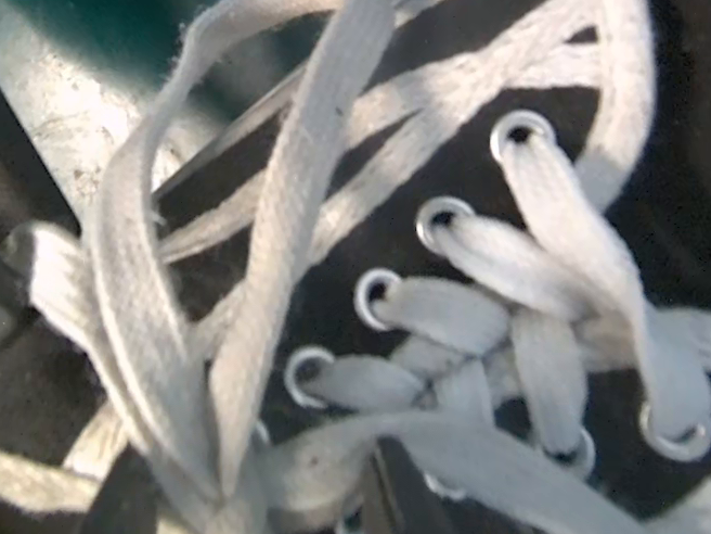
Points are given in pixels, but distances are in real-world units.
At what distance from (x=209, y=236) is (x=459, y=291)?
0.123ft

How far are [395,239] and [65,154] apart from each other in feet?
0.329

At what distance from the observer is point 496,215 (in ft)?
0.361

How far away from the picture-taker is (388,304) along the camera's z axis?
0.364 ft

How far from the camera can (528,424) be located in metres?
0.112

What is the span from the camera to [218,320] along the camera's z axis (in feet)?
0.360

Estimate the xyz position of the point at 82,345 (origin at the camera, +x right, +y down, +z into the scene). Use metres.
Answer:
(-0.037, 0.010, 0.100)

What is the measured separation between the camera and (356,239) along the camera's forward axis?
0.110 m

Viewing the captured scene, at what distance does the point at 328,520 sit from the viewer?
10.3 centimetres

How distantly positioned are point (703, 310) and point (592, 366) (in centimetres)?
1.6

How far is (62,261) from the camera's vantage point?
0.099m

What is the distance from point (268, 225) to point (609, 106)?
50 mm

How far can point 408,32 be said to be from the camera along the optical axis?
109 mm

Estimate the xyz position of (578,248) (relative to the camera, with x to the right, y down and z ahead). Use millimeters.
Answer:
(28, -4, 104)
